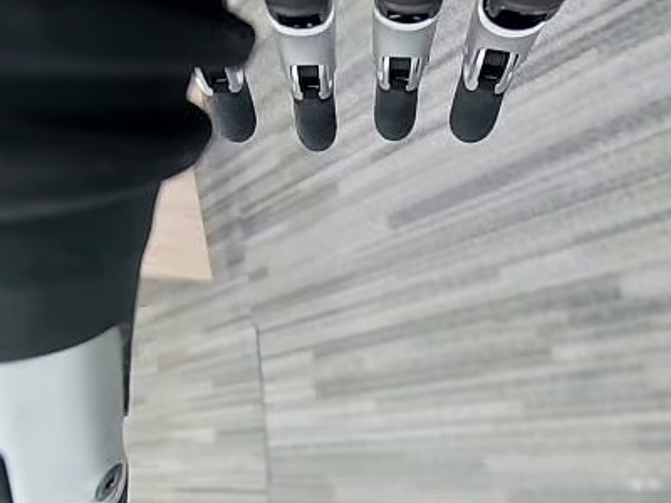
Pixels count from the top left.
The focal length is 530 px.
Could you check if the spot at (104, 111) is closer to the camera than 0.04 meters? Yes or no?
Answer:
no
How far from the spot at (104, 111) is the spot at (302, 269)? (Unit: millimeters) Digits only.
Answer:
919
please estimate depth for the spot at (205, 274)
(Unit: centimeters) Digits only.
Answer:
109.1
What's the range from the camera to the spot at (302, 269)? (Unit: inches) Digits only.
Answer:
38.1
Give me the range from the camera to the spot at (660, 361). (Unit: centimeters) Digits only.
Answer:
58.1
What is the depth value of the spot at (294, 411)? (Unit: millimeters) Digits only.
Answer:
949
